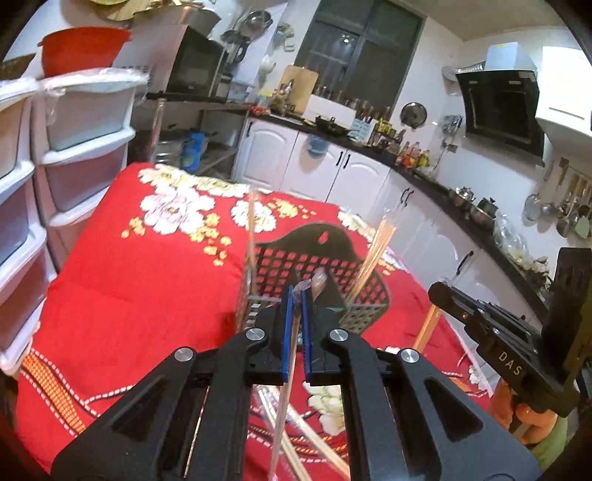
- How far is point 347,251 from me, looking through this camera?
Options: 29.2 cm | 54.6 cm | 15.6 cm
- 29.2 cm
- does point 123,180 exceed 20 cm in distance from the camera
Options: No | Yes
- Yes
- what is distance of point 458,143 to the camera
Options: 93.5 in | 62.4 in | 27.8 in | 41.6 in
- 62.4 in
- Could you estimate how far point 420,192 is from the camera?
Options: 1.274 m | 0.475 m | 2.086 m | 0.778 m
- 1.274 m
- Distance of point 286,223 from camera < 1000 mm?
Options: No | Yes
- Yes
